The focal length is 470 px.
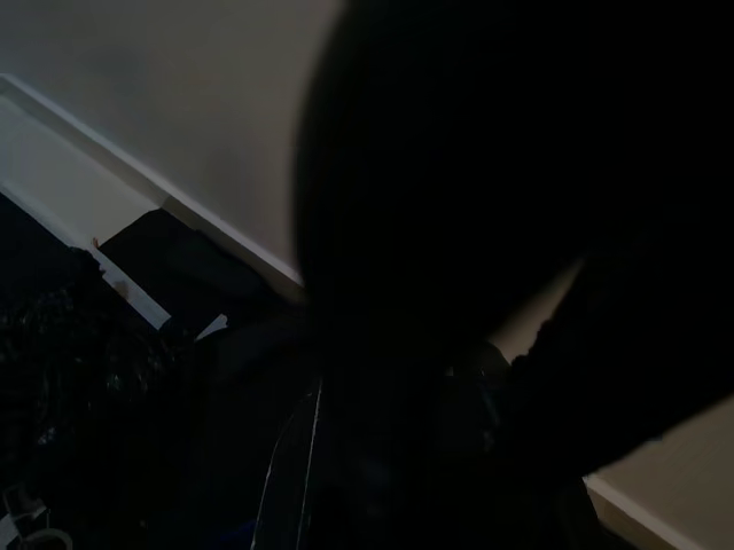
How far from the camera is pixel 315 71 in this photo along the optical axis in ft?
1.39

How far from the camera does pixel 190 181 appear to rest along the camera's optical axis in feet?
2.52

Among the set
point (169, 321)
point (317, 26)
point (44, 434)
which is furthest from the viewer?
point (169, 321)

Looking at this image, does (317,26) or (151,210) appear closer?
(317,26)

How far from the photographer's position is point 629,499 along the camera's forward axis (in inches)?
23.84

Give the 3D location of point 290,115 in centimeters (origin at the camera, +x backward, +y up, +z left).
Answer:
(-48.3, 16.2, 7.9)

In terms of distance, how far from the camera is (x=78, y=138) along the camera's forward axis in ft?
3.08

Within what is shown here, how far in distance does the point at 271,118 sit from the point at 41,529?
1.979 ft

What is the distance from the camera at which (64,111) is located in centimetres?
90.7

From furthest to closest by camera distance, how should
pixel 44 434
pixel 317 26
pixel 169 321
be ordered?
pixel 169 321 > pixel 44 434 > pixel 317 26

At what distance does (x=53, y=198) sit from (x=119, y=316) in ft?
1.21

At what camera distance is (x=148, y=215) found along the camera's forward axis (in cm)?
90.2

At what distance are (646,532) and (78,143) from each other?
1.21 metres

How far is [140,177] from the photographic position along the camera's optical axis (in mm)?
880

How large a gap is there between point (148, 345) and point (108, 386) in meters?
0.08

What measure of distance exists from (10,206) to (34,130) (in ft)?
0.72

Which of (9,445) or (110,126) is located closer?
(9,445)

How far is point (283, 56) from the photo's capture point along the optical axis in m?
0.44

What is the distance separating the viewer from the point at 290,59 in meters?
0.43

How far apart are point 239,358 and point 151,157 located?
387 millimetres

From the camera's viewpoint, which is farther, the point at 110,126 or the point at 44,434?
the point at 110,126

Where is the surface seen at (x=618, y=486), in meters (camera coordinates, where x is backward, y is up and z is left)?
(-0.599, -0.286, -0.332)

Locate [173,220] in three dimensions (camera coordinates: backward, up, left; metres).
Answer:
(-0.897, 0.095, 0.375)
